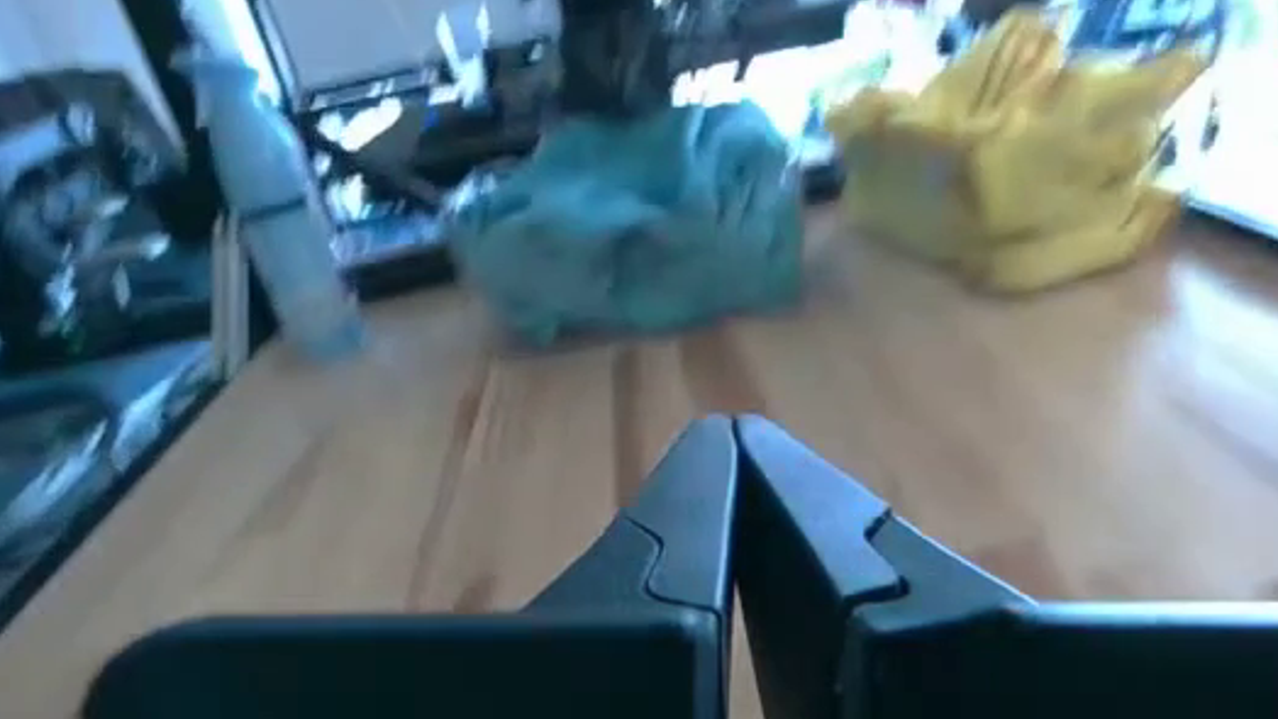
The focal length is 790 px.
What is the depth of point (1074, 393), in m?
0.393
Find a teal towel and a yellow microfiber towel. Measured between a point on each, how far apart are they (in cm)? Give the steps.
Teal towel: pixel (635, 230), depth ≈ 52.0 cm
Yellow microfiber towel: pixel (998, 164), depth ≈ 47.3 cm
Offset in the image plane ≈ 22.3 cm
Depth offset = 52.0 - 47.3 = 4.7 cm
Straight-line distance = √(offset in the image plane² + depth offset²) = √(22.3² + 4.7²) = 22.8 cm
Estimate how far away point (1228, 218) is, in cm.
51.7
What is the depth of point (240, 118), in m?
0.548
